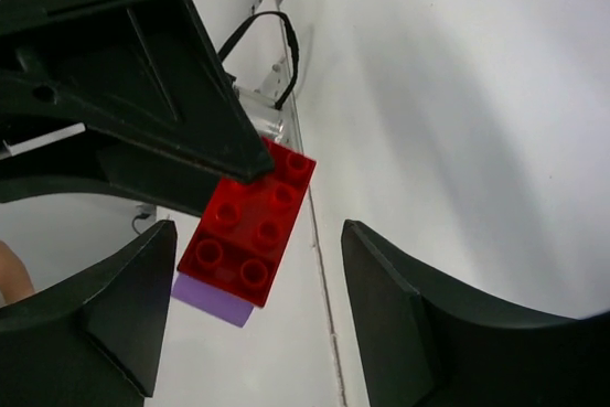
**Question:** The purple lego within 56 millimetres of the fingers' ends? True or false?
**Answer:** true

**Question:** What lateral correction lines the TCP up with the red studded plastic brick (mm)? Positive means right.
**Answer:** -8

